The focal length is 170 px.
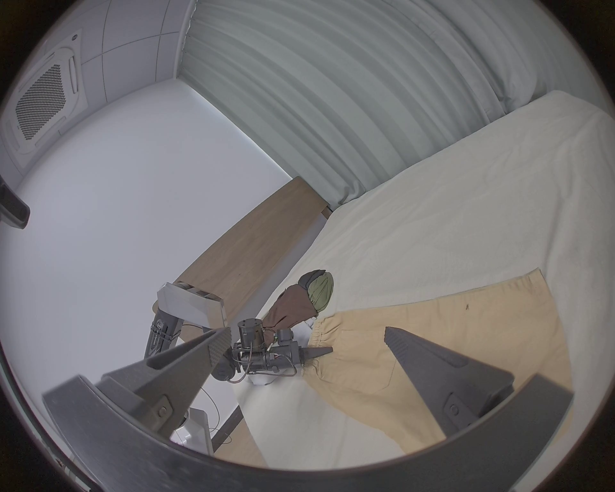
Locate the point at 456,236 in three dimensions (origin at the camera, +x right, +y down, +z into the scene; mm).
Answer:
(362, -24, 316)

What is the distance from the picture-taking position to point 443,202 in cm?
43.8

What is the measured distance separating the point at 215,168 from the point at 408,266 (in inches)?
55.58

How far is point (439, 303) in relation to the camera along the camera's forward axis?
241 mm

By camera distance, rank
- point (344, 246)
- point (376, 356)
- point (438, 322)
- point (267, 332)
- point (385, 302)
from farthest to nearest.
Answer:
point (344, 246), point (267, 332), point (385, 302), point (376, 356), point (438, 322)

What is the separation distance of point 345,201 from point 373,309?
1189 millimetres

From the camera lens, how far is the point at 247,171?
1283 mm

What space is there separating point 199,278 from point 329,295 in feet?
2.517

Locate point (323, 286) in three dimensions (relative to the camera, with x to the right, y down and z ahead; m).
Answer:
(0.061, 0.145, 0.592)

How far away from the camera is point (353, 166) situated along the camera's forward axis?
45.67 inches

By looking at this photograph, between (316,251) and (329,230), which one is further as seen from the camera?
(329,230)

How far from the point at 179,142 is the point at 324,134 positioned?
1186 millimetres

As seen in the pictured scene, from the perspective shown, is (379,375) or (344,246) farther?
(344,246)

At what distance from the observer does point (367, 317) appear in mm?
328

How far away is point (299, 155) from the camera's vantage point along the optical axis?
1.288m

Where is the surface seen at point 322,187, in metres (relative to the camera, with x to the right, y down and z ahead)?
(0.139, -0.507, 1.387)

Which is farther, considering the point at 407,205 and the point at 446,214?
the point at 407,205

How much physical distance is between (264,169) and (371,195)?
3.072 feet

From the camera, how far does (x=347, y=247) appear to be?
0.746 m

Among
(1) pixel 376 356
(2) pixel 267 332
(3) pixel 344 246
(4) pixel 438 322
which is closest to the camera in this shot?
(4) pixel 438 322

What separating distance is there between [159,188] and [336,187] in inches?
53.79

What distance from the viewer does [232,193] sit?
117.0 centimetres

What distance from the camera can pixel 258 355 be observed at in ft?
1.070
